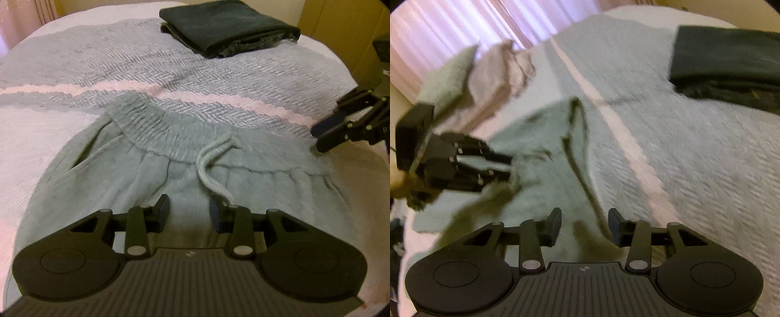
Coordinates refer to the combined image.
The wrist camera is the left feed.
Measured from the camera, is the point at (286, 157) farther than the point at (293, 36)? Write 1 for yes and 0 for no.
0
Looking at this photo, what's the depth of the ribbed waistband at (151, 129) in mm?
Maybe 204 millimeters.
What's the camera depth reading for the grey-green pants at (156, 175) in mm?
It's 173 millimeters away.
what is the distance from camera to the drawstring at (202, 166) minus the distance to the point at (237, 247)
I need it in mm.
About 111 millimeters further away.
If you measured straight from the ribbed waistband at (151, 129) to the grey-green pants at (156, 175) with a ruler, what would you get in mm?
Estimated: 61 millimeters.
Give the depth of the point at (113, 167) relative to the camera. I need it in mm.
I'd estimate 175 millimeters.
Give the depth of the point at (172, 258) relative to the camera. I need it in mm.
Roughly 60 millimeters from the viewpoint.
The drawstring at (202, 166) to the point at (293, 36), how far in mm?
Close to 493 millimeters.
